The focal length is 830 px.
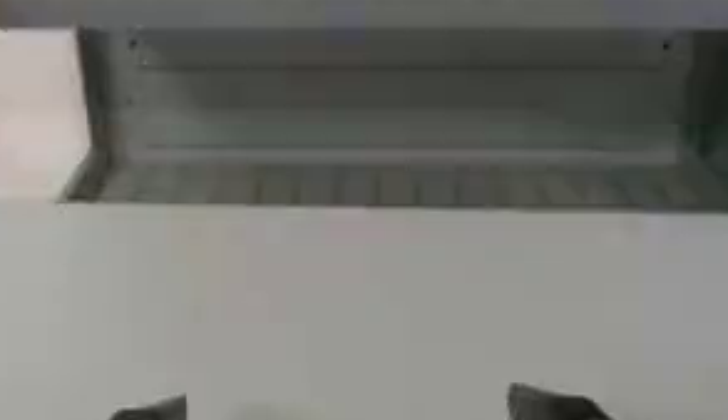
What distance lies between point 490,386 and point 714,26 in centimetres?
71.2

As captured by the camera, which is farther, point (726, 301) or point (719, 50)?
point (719, 50)

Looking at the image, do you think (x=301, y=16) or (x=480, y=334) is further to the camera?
(x=301, y=16)

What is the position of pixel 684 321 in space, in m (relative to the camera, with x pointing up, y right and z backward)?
(-0.038, 0.107, -0.278)

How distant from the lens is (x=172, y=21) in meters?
0.857

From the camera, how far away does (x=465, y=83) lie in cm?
121.5

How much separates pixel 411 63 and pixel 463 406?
993 mm

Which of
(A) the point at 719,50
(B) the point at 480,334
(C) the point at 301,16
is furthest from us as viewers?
(A) the point at 719,50

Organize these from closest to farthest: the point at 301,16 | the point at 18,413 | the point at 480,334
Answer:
the point at 18,413 → the point at 480,334 → the point at 301,16

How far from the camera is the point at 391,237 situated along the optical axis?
323mm

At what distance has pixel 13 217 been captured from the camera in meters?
0.337

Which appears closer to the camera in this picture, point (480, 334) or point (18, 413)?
point (18, 413)

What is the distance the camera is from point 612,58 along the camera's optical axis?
1190 millimetres

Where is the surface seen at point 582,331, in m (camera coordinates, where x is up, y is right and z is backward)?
(-0.040, 0.072, -0.273)

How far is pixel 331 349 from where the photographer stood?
26.5cm

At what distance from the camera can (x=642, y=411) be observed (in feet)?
0.789

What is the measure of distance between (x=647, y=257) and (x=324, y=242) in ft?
0.401

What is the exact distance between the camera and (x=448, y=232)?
0.327 metres

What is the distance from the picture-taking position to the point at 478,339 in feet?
0.882

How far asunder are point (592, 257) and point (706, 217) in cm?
6.0

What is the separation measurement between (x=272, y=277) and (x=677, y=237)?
0.158 m

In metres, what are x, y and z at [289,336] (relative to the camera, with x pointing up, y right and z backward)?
(-0.042, -0.025, -0.270)

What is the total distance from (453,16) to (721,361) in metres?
0.637
